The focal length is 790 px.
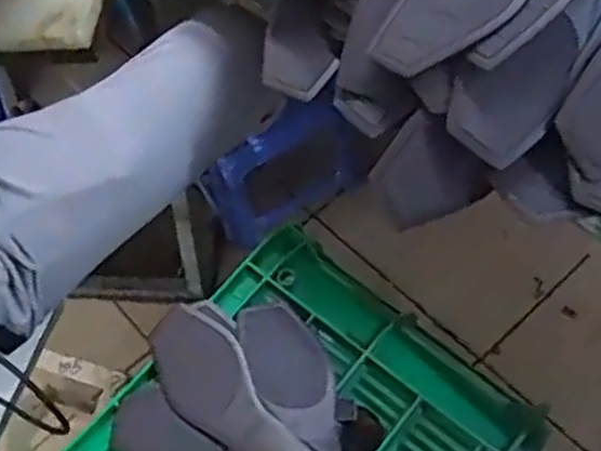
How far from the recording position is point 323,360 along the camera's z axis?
0.741 meters

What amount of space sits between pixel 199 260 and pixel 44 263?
666 millimetres

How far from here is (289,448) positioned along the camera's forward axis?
681 millimetres

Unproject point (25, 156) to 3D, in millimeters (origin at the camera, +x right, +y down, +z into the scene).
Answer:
(-258, -64, 719)

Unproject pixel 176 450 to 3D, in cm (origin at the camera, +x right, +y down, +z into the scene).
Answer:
(-11.1, 19.9, 70.3)

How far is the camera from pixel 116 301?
1.458 metres

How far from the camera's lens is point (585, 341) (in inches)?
53.73

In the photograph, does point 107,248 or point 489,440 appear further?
point 107,248

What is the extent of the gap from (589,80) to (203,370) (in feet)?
1.347

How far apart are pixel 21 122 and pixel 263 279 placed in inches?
10.94

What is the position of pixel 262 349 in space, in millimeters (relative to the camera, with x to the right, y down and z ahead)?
(-36, 114, 730)

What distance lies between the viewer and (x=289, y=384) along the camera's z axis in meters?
0.712

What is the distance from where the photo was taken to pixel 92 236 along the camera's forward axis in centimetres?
75.1

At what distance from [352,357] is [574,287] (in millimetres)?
695

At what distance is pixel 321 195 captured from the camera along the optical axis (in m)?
1.491

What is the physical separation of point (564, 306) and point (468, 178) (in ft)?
2.827

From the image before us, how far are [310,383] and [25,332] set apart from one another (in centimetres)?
27.0

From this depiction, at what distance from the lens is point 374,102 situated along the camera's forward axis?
0.588 meters

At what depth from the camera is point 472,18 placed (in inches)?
21.05
